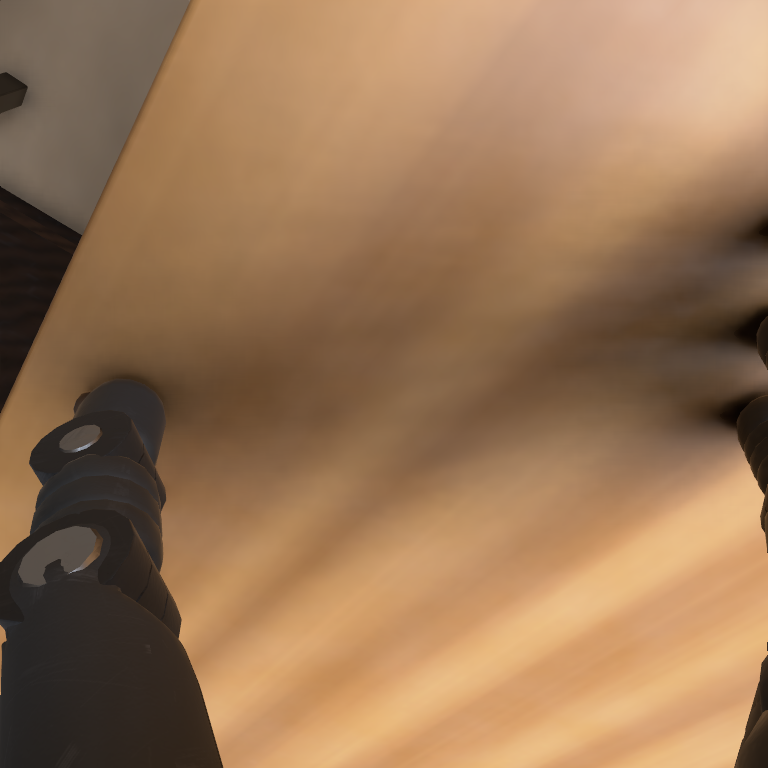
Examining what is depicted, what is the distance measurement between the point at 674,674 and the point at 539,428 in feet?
0.386

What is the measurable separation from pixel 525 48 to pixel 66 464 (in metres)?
0.108

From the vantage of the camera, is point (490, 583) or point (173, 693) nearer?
point (173, 693)

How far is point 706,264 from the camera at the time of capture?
0.123m

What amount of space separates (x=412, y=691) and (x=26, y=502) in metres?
0.139

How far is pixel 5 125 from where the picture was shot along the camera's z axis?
0.834 metres

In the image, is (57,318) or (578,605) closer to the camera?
(57,318)

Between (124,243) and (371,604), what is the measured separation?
12.5 centimetres

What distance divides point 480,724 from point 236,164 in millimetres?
209

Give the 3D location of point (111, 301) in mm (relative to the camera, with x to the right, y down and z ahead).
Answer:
(-58, -18, 132)

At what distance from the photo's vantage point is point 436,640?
197 mm

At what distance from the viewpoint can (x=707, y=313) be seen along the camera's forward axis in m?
0.129

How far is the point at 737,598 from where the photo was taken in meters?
0.180

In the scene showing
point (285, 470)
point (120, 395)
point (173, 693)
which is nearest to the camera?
point (173, 693)

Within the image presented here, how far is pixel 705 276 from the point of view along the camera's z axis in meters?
0.124

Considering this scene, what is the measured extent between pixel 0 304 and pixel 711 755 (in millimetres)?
802

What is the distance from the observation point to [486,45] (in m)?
0.102

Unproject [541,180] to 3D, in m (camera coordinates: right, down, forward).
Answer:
(0.029, -0.038, 0.115)

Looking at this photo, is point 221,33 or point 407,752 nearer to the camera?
point 221,33

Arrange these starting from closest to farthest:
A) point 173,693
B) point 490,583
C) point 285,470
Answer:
1. point 173,693
2. point 285,470
3. point 490,583

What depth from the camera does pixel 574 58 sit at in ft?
0.338

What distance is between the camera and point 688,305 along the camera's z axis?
12.8 cm

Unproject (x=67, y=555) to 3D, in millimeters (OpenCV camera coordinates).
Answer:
(-46, 25, 90)
